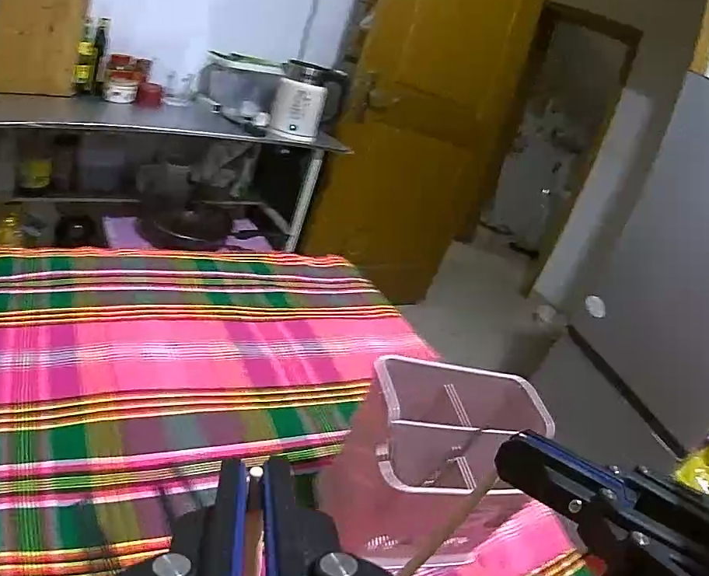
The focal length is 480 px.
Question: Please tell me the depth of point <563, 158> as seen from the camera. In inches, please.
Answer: ~153.0 in

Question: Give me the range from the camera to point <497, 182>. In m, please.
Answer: ~3.563 m

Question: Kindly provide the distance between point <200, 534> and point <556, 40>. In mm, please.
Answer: ~3920 mm

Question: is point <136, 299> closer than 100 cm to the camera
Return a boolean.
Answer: True

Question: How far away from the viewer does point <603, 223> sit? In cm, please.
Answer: ~269.7 cm

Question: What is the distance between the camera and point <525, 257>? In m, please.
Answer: ~4.008 m

